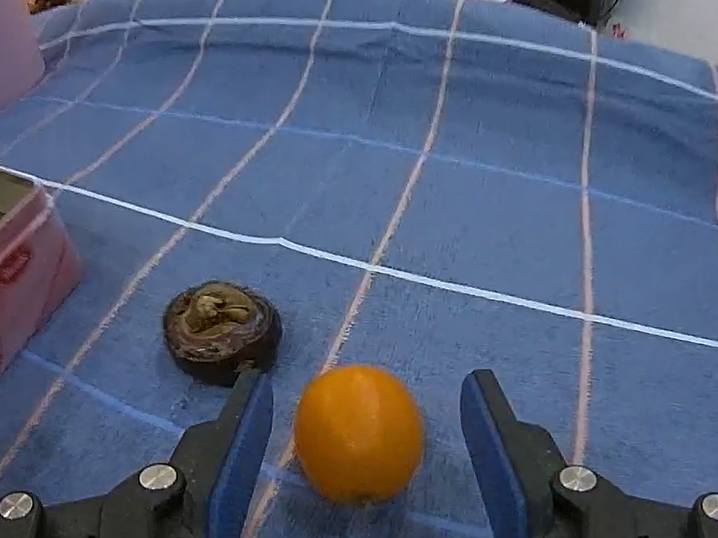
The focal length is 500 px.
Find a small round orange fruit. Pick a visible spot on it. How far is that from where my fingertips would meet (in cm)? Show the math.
Where the fingertips would meet: pixel (367, 389), depth ≈ 12.9 cm
Small round orange fruit: pixel (358, 433), depth ≈ 12.0 cm
Ahead = object depth - fingertip depth = 12.0 - 12.9 = -0.9 cm
Right of the fingertips ≈ -0.2 cm
Down from the fingertips ≈ 0.9 cm
Straight-line distance = sqrt(ahead^2 + right^2 + down^2) = sqrt((-0.9)^2 + (-0.2)^2 + 0.9^2) = 1.3 cm
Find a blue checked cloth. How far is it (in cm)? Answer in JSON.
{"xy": [519, 196], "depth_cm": 23.8}
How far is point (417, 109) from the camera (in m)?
0.283
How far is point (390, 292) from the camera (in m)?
0.192
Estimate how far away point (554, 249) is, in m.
0.210
